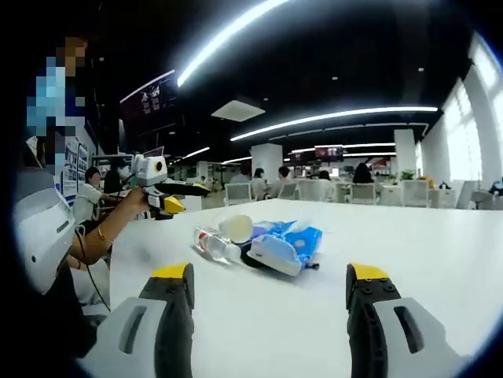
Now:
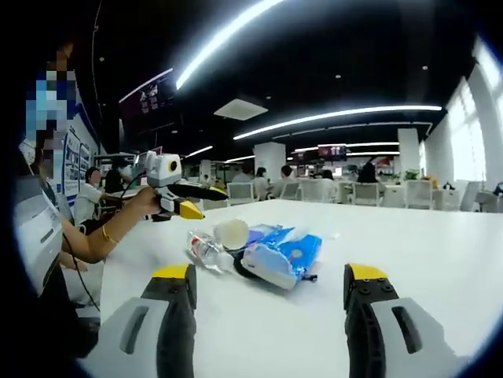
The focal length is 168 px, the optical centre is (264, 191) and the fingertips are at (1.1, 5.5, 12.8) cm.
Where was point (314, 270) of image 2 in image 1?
[316, 259]
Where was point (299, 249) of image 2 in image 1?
[302, 239]
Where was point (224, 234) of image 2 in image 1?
[229, 228]
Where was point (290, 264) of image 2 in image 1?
[295, 252]
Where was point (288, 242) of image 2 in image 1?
[291, 233]
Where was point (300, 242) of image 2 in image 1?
[302, 233]
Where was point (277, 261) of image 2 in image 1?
[284, 249]
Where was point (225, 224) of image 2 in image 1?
[231, 220]
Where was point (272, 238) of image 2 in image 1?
[277, 229]
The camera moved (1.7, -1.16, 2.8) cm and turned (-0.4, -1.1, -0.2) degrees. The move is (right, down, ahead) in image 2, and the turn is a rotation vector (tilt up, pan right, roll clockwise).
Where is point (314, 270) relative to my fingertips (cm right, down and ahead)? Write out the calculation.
Same point in image 1: (316, 259)
Lens distortion: too large to triangulate
Estimated depth ~ 30.4 cm
Right of the camera ~ 10.3 cm
Down from the camera ~ 16.2 cm
Offset = (right, down, depth) - fingertips = (10.3, 16.2, 30.4) - (1.1, 5.5, 12.8) = (9.2, 10.7, 17.6) cm
Would closing now pinch that exact spot? no
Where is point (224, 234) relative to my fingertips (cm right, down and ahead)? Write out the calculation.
Same point in image 1: (229, 228)
Lens distortion: small
With the camera's turn undone = (229, 228) rotated by (0.4, 1.1, 0.2) degrees = (232, 227)
Parallax in x = 232 - 224 = 8 px, too small to triangulate
Estimated depth ~ 36.9 cm
Right of the camera ~ -9.2 cm
Down from the camera ~ 9.9 cm
Offset = (right, down, depth) - fingertips = (-9.2, 9.9, 36.9) - (1.1, 5.5, 12.8) = (-10.3, 4.4, 24.1) cm
Would closing now pinch that exact spot? no
